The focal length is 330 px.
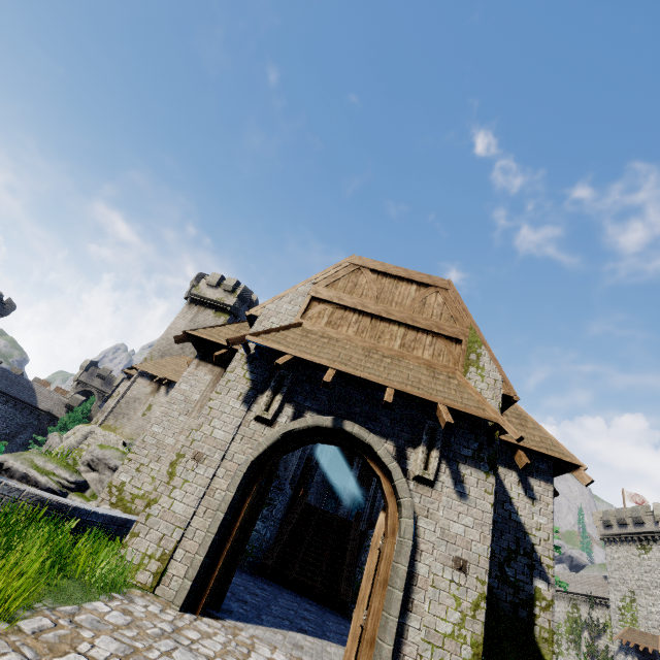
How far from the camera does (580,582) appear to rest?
49.1 metres

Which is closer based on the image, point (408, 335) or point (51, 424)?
point (408, 335)

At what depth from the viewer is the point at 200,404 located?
10672mm

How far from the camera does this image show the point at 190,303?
39.4 metres

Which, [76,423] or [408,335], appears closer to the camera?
[408,335]

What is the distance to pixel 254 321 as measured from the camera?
9211 millimetres

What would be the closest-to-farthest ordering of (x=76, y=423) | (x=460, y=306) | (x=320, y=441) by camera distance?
(x=320, y=441) → (x=460, y=306) → (x=76, y=423)

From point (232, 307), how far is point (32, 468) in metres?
27.3

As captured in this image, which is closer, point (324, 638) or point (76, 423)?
point (324, 638)

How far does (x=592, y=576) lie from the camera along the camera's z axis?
155 feet

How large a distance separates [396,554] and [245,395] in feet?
14.4

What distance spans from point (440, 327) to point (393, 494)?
4.35 meters

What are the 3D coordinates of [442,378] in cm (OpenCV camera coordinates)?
(267, 116, 779)

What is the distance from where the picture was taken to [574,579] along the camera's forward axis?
50.2 metres

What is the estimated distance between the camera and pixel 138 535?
610 cm

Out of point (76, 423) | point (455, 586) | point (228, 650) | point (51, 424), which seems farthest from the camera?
point (51, 424)

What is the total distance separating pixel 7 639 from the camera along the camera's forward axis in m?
3.01

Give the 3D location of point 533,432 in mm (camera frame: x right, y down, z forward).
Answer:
(6350, 3199, 10289)

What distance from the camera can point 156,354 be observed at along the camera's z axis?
35.5m

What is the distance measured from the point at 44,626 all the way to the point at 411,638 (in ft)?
16.9

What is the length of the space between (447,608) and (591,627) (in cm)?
6292

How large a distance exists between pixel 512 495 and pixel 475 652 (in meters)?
4.95

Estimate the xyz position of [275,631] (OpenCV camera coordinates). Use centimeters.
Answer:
(-107, 594, 650)
